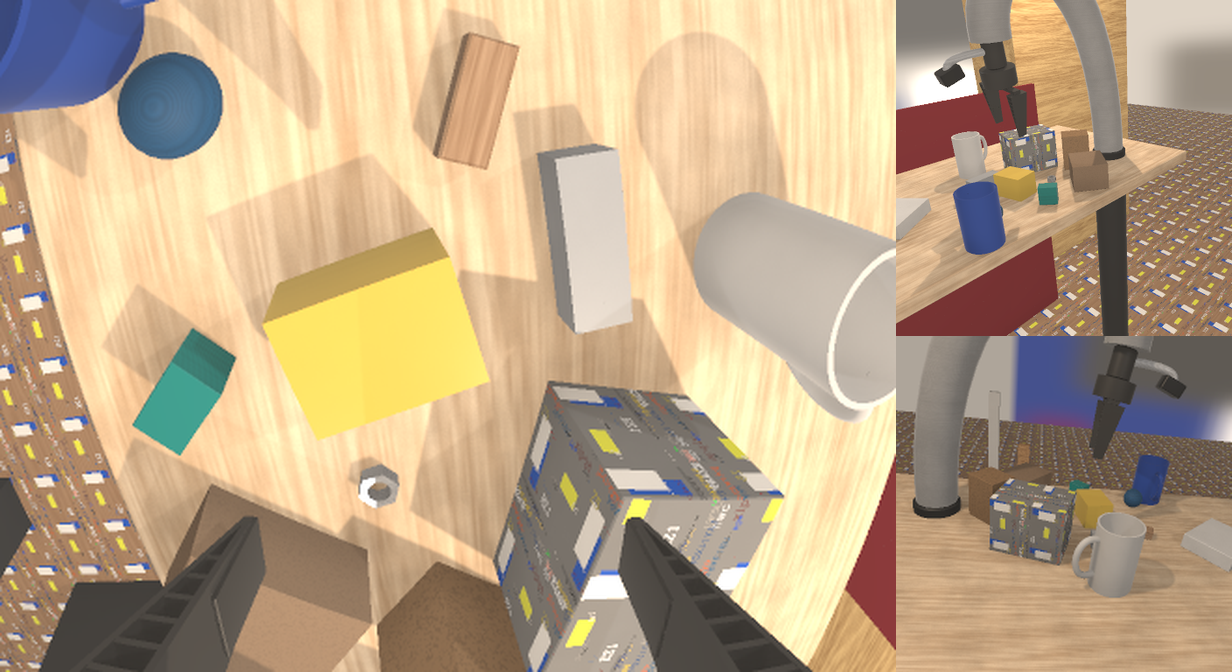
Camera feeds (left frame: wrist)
I need the approach-axis distance from the fingertips to the box at (587, 504). No need to be exact.

around 0.09 m

Horizontally speaking, is the nut at (377, 495) right of the tool tip? Answer yes or no.

no

Align with the box at (587, 504): left or right?

right

How far ahead along the tool axis is the nut at (377, 495) from the TCP? No need to be exact.

around 0.15 m

